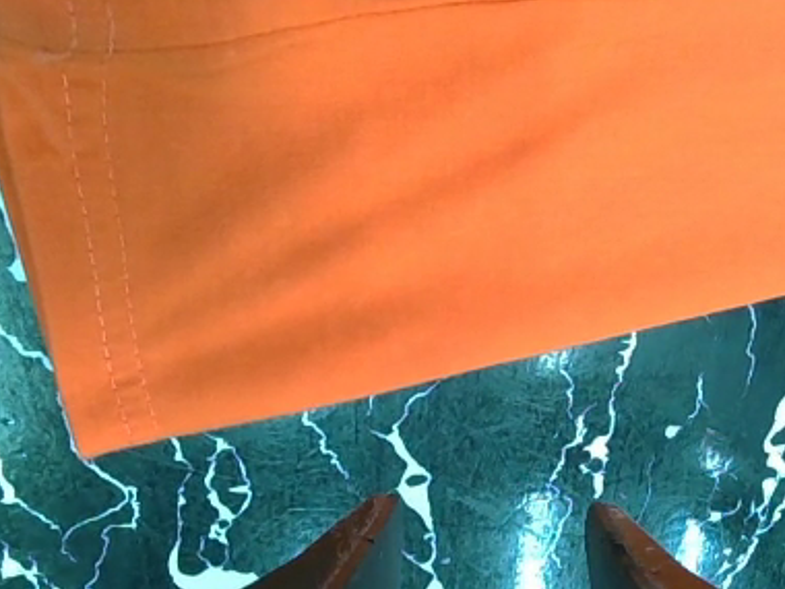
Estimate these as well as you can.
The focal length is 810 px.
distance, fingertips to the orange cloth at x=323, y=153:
9 centimetres
